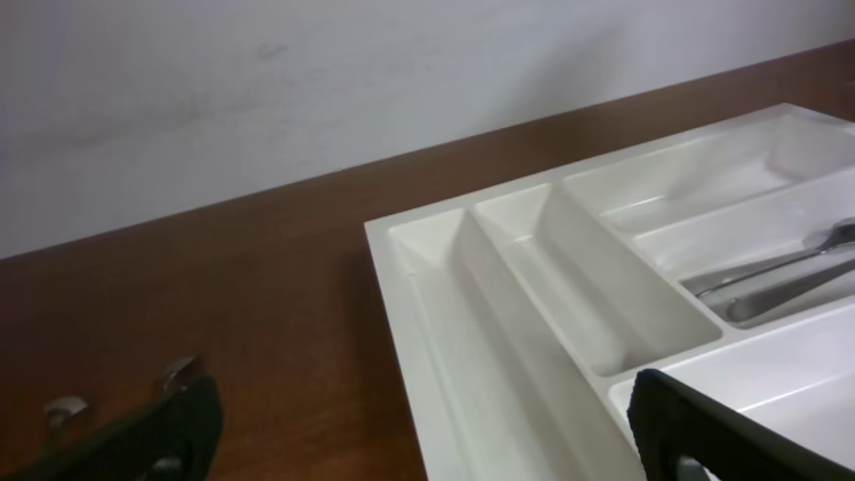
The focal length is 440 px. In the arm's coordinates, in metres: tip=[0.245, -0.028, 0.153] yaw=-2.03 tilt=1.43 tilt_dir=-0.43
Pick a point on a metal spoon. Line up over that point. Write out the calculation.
Metal spoon: pixel (714, 281)
Spot straight below the gripper: below the image
Error right in the image ≈ 0.186 m
Error up in the image ≈ 0.188 m
Image right, in the arm's axes = (cos(yaw), sin(yaw)) = (cos(-2.03), sin(-2.03)) = (-0.443, -0.896)
Image up, in the arm's axes = (-sin(yaw), cos(yaw)) = (0.896, -0.443)
Move = error right · image right + error up · image up = 0.186 · (-0.443, -0.896) + 0.188 · (0.896, -0.443) = (0.086, -0.250) m
Target = tip + move = (0.245, -0.028) + (0.086, -0.250) = (0.331, -0.278) m
Length of the move = √(0.086² + (-0.250)²) = 0.264 m
Lined up to begin with (within 0.02 m)? 0.264 ≥ 0.02, so no
